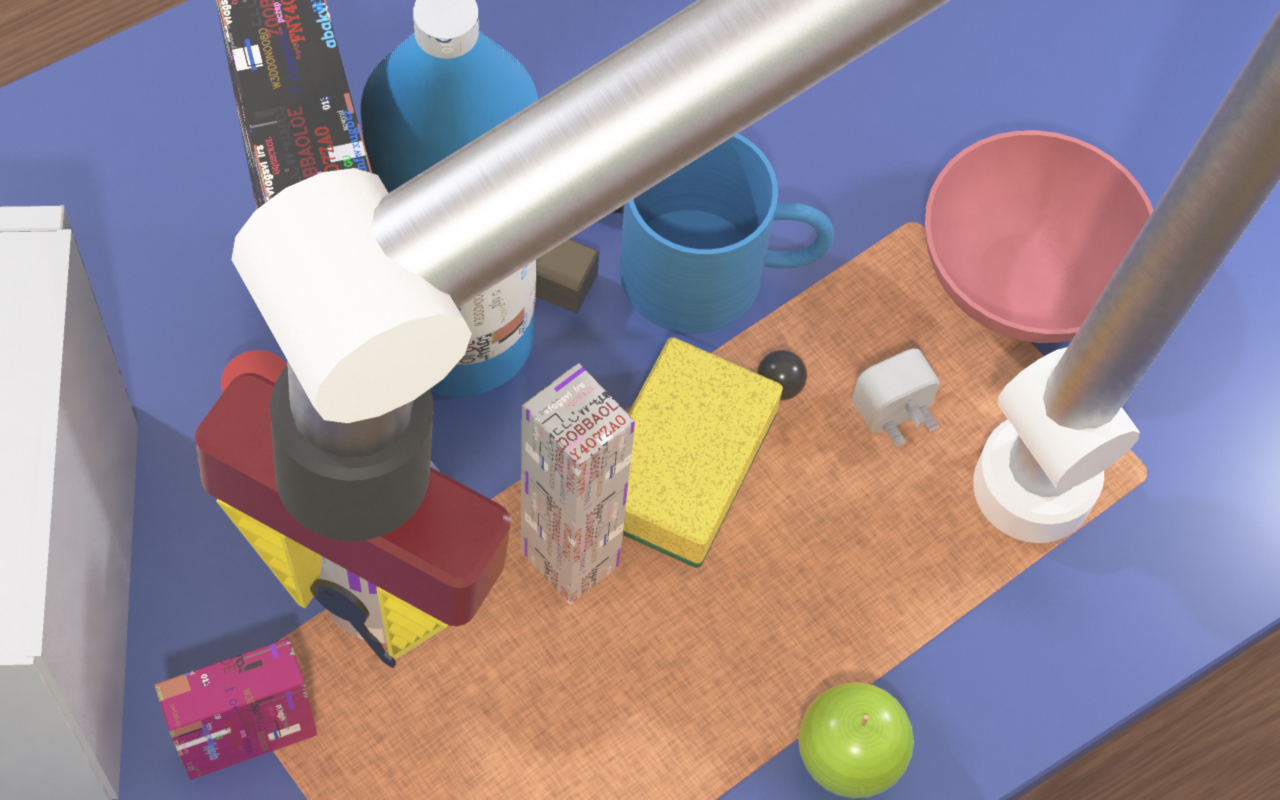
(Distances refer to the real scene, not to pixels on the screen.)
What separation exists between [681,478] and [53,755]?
365mm

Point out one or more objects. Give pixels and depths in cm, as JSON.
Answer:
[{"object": "sponge", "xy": [693, 448], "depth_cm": 125.4}, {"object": "box", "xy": [574, 481], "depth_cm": 110.4}]

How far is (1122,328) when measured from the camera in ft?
3.616

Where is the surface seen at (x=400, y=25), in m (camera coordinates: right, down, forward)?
(-0.150, -0.235, 1.417)

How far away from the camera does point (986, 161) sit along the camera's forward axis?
4.417 feet

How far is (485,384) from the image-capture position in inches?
51.07

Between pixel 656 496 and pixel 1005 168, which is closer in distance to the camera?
pixel 656 496

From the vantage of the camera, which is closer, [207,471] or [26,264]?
[207,471]

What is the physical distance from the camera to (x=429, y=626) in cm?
84.1

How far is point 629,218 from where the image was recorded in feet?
4.162

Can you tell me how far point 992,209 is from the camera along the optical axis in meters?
1.364

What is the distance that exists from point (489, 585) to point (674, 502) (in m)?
0.430

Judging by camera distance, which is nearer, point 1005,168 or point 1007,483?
point 1007,483

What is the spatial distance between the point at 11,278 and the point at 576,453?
0.282 meters

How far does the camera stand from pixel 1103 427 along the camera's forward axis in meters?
1.180

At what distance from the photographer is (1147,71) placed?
1431 mm

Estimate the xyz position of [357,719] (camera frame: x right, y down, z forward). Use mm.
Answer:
(-152, 172, 1213)
